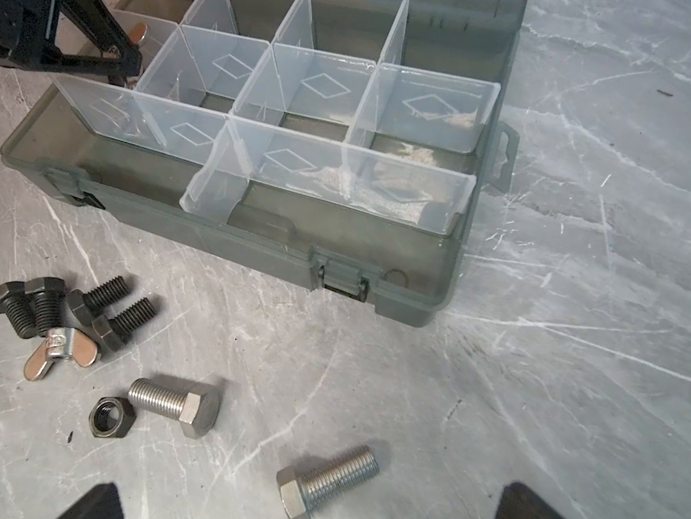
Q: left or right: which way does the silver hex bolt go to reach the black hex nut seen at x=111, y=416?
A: left
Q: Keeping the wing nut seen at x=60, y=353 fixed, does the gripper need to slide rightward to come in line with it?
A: No
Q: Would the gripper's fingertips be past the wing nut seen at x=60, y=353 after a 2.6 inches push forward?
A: No
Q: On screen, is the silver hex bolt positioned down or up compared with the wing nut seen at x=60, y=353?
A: down
